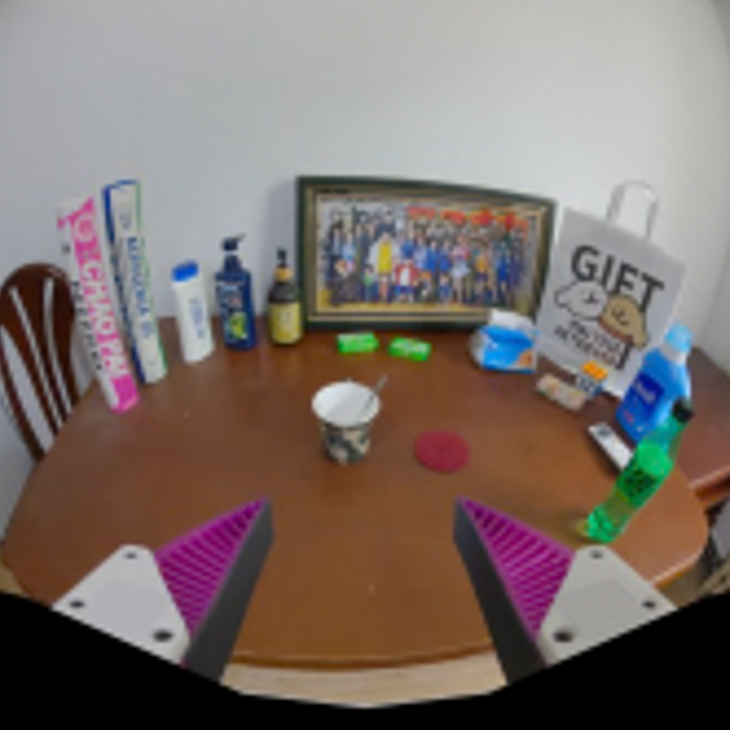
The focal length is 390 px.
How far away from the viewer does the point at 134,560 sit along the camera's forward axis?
0.09 meters

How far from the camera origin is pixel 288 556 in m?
0.43

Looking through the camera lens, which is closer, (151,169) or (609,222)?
(609,222)

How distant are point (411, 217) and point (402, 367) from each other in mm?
338

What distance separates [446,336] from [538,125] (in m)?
0.60

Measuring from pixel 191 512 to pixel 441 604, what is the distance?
1.157ft

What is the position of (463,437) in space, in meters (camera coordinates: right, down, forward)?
(0.168, 0.123, 0.632)

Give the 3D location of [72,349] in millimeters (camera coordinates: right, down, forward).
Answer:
(-775, -37, 797)

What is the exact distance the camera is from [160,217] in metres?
0.79

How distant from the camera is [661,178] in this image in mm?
791

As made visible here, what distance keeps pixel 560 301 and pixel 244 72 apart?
0.88 metres

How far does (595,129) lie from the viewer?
0.73 metres

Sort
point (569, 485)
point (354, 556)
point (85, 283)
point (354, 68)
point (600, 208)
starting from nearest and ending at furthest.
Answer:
point (354, 556) < point (85, 283) < point (569, 485) < point (354, 68) < point (600, 208)

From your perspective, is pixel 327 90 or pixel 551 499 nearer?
pixel 551 499

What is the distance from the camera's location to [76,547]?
1.230 ft

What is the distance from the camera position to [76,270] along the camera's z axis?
45.2 cm

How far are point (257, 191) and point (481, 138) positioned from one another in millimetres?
539

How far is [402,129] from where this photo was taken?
2.446ft

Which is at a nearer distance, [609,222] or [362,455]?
[362,455]

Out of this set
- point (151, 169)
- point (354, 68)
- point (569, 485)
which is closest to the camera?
point (569, 485)

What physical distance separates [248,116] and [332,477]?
2.489 ft

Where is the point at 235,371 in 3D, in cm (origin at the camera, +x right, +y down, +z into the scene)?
(-26.4, 1.4, 75.4)

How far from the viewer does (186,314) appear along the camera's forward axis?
2.321 feet
